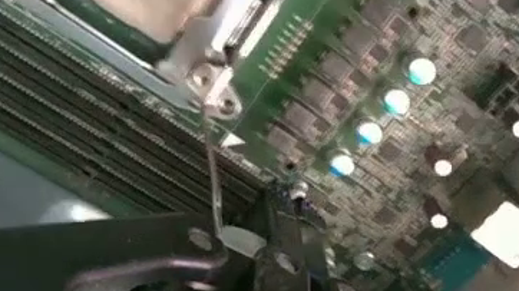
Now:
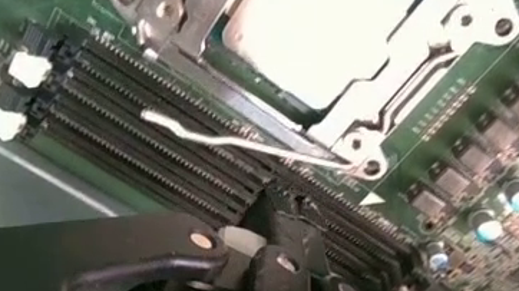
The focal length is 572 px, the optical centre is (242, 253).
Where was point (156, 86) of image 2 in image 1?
[13, 27]
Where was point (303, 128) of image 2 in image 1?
[153, 66]
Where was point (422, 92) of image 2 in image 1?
[260, 28]
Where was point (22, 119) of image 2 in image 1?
out of view
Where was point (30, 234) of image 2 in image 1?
on the gripper
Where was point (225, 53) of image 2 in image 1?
out of view
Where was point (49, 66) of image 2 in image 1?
out of view
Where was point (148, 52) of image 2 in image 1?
out of view
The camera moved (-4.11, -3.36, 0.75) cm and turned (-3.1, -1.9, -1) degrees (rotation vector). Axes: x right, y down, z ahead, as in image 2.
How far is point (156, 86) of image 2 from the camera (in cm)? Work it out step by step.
Match in image 1: (13, 27)
Lens distortion: small
Without the rotation = (13, 27) rotated by (3.1, 1.9, 1) degrees = (34, -10)
Shift in x = 34 - 156 = -122 px
Pixels from centre = 34 - 242 = -208 px
Depth = (focal length × move right - pixels from centre × move ahead) / shift = (572 × (-4.11) - (-208) × 0.75) / (-122) = (-2350.92 - (-156)) / (-122) = -2194.92 / (-122) = 18.0 cm
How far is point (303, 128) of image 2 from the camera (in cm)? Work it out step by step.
Match in image 1: (153, 66)
Lens distortion: small
Without the rotation = (153, 66) rotated by (3.1, 1.9, 1) degrees = (174, 31)
Shift in x = 174 - 303 = -129 px
Pixels from centre = 174 - 242 = -68 px
Depth = (focal length × move right - pixels from centre × move ahead) / shift = (572 × (-4.11) - (-68) × 0.75) / (-129) = (-2350.92 - (-51)) / (-129) = -2299.92 / (-129) = 17.8 cm
